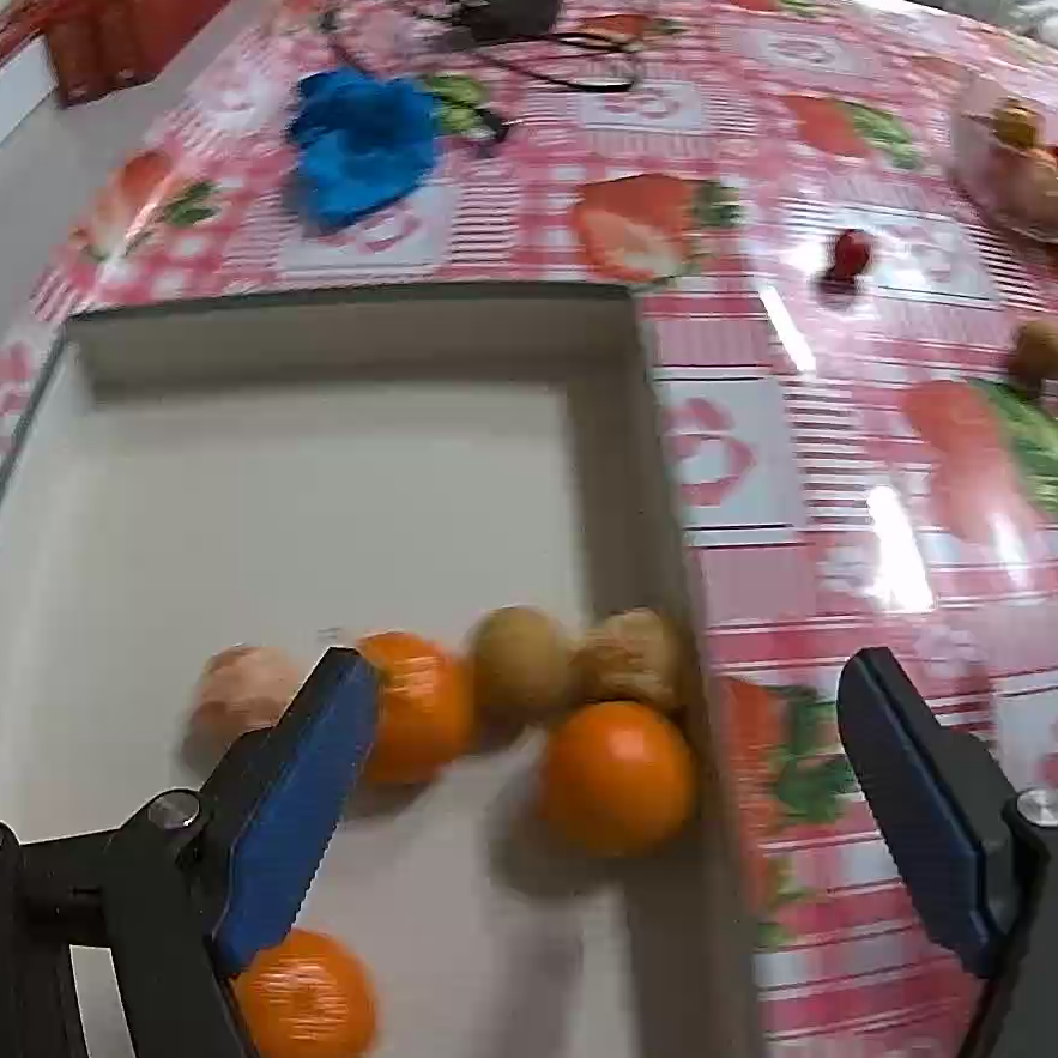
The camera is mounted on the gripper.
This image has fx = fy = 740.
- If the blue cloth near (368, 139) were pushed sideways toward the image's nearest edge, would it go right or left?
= left
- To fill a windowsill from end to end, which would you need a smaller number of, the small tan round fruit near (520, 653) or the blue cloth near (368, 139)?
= the blue cloth
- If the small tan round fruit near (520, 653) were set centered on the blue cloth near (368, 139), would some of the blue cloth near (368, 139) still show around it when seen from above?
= yes
